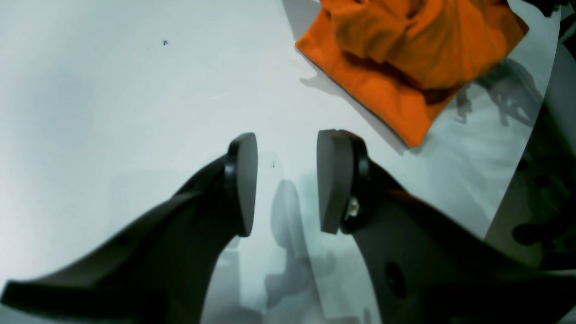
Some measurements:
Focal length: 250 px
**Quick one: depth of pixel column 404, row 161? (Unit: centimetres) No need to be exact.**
~21 centimetres

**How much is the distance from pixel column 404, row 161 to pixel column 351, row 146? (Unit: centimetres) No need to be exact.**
~15 centimetres

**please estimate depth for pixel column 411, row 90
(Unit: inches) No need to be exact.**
~9 inches

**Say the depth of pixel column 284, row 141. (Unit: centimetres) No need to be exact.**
~19 centimetres

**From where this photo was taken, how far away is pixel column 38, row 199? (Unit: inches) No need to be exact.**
~5 inches

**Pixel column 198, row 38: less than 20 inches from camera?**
yes

